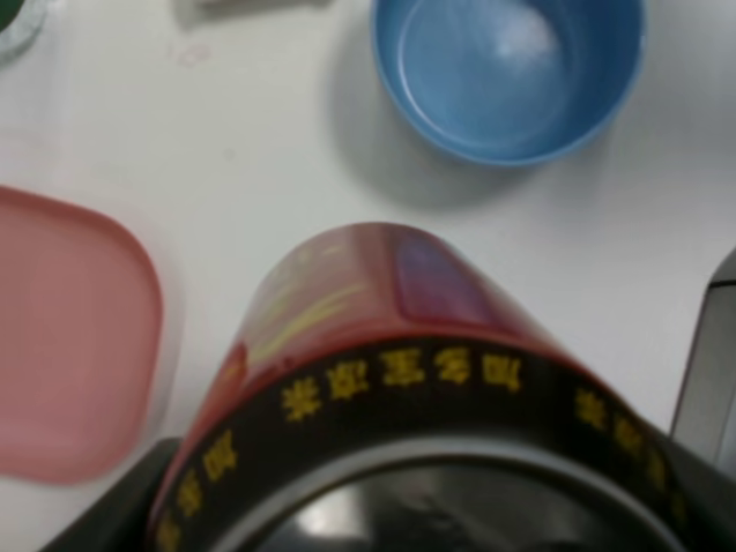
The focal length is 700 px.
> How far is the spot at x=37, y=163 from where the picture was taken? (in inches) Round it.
about 14 inches
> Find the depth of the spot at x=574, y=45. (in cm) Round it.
about 34 centimetres
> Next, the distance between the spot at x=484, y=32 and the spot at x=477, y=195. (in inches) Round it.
about 3 inches
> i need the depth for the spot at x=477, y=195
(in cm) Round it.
about 35 centimetres
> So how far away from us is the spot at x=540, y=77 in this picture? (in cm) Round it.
about 34 centimetres
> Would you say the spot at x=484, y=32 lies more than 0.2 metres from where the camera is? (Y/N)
Y
